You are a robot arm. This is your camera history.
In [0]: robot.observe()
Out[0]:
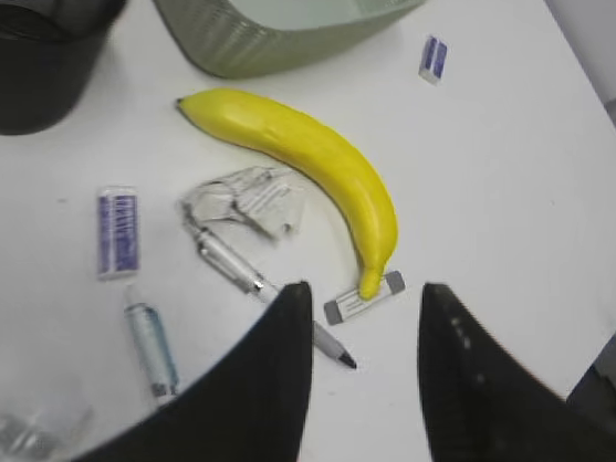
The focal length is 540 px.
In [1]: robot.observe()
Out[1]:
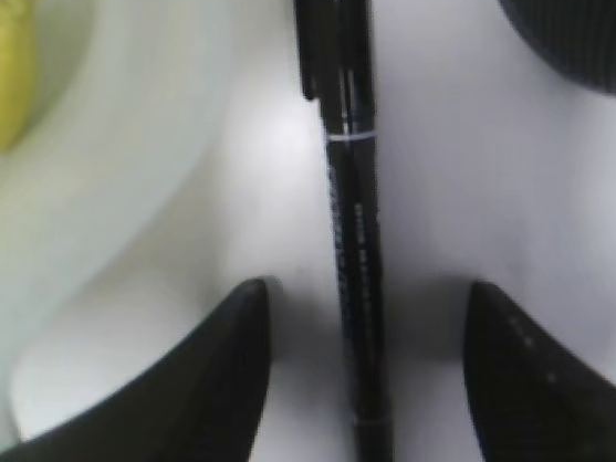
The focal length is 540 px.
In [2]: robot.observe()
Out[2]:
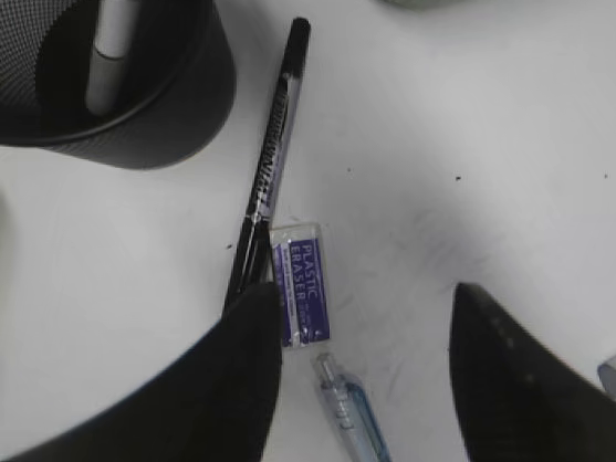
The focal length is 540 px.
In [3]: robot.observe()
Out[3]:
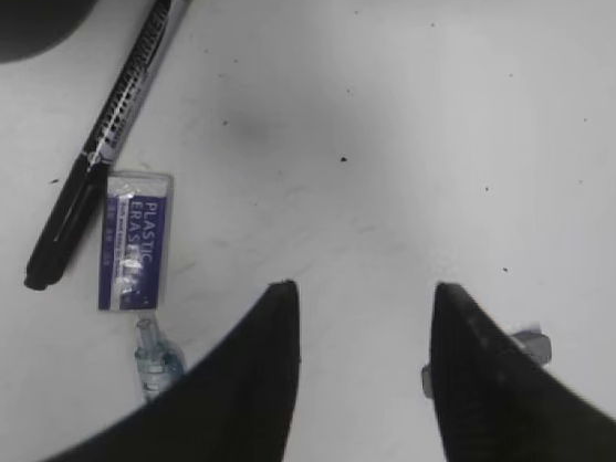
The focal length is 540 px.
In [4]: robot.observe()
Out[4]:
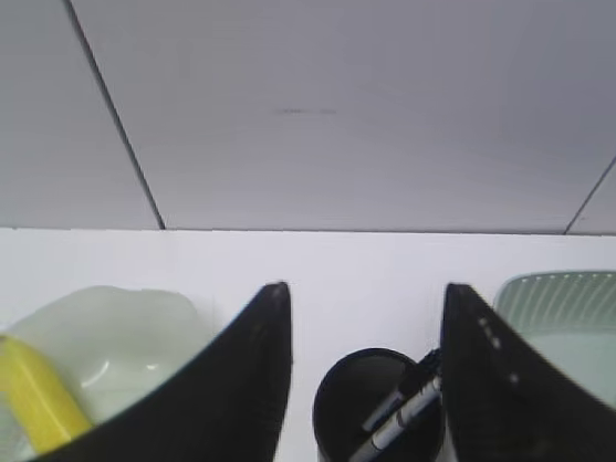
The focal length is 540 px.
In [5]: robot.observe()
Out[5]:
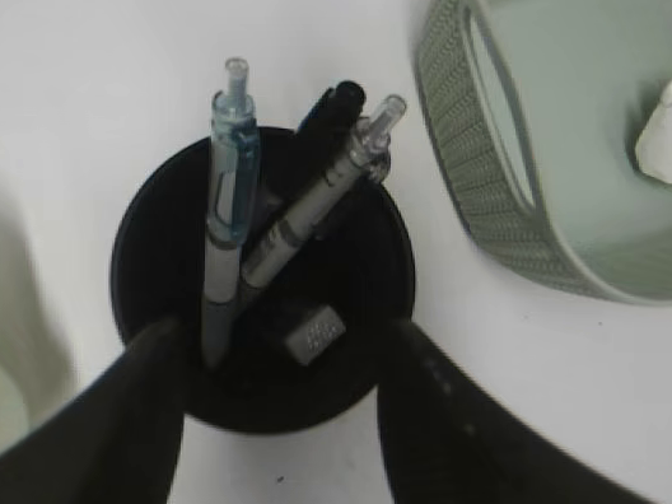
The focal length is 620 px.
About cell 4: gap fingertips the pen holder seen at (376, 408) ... 0.276 meters.
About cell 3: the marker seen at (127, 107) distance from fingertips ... 0.124 meters.
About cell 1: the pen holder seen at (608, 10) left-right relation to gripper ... Right.
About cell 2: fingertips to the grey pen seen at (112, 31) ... 0.117 meters.
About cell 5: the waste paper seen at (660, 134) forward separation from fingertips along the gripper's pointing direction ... 0.172 meters.
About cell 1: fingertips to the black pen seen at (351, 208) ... 0.030 meters.
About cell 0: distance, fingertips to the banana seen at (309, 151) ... 0.259 meters.
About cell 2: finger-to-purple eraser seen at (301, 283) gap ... 0.109 meters.
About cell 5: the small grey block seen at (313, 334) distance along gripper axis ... 0.058 meters.
